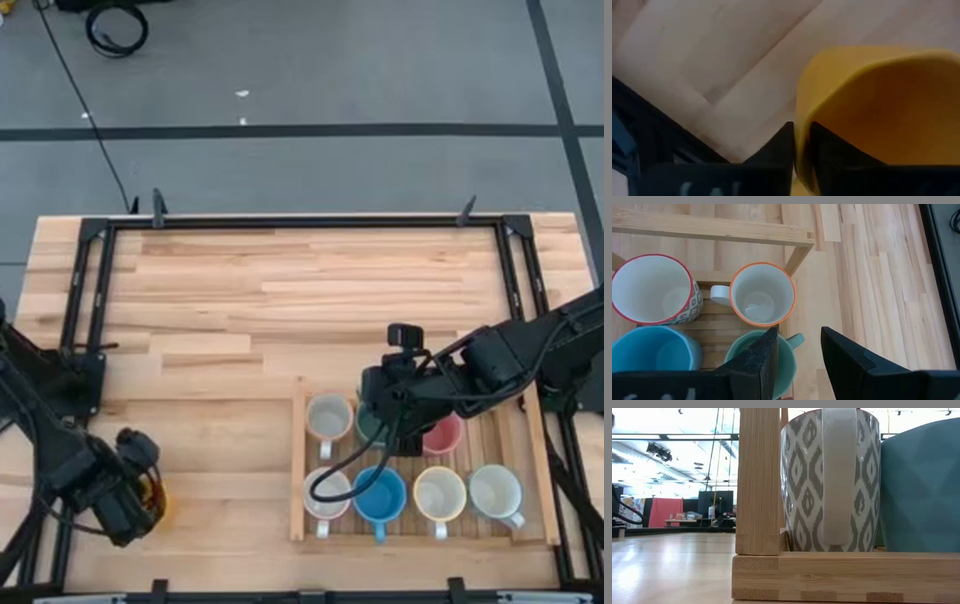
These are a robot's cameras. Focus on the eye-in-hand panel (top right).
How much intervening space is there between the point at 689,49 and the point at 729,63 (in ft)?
0.121

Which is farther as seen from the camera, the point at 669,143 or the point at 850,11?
the point at 669,143

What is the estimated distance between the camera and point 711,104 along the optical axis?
0.592 ft

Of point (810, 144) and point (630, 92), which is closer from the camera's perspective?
point (810, 144)

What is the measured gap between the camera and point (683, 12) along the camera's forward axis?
145 millimetres

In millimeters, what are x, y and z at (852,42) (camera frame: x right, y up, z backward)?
(58, 52, -158)

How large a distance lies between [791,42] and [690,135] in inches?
5.68

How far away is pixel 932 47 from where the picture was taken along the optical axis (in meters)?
0.162

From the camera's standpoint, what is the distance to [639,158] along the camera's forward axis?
143 millimetres

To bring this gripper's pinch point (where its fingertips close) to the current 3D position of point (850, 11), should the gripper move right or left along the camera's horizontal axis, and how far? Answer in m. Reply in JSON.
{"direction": "right", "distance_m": 0.043}

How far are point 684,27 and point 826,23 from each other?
0.400 ft

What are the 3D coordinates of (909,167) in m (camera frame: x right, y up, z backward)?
(0.025, -0.014, -0.036)

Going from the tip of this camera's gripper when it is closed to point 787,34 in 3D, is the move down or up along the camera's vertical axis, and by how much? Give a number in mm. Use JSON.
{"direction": "up", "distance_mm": 76}

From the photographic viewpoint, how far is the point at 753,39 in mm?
156

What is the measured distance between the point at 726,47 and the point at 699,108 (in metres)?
0.072

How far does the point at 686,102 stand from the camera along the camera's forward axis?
0.587ft

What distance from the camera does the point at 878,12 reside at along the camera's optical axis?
0.487 ft

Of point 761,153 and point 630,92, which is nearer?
point 761,153

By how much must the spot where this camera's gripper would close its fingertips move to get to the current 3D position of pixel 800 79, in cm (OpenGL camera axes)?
(0.2, 3.8, -6.0)

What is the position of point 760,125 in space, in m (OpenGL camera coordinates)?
(-0.029, -0.028, -0.193)

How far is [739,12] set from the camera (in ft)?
0.479

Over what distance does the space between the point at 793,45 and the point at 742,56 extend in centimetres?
4.8

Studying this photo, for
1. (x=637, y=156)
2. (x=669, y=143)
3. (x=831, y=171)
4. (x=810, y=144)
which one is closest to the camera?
(x=831, y=171)

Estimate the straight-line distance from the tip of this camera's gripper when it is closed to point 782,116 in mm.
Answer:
80

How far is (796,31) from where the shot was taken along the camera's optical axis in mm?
153

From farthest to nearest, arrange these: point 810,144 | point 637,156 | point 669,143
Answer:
point 669,143
point 637,156
point 810,144

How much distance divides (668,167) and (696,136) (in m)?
0.182
